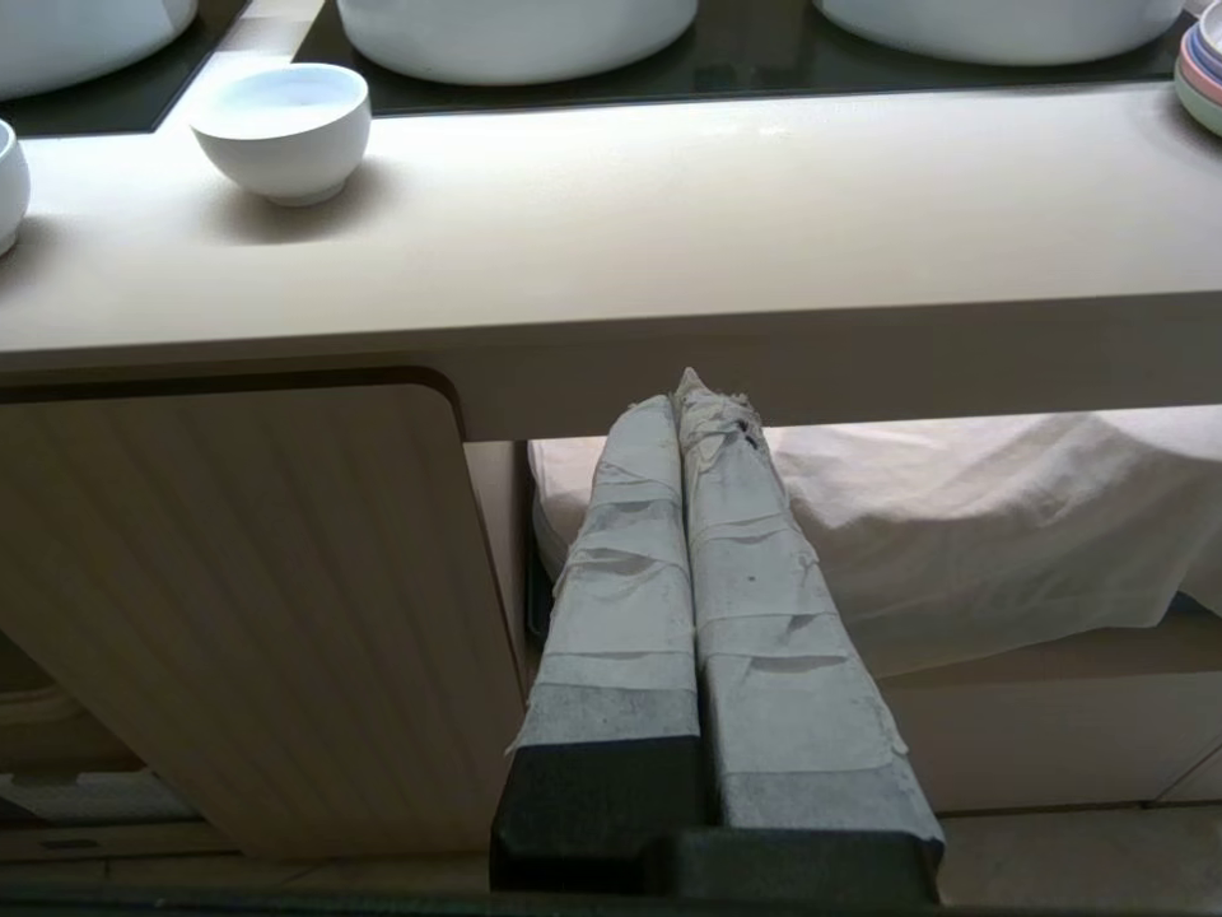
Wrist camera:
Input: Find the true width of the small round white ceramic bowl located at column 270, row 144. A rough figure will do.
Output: about 100 mm
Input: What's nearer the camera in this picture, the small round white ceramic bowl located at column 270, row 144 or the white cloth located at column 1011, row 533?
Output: the small round white ceramic bowl
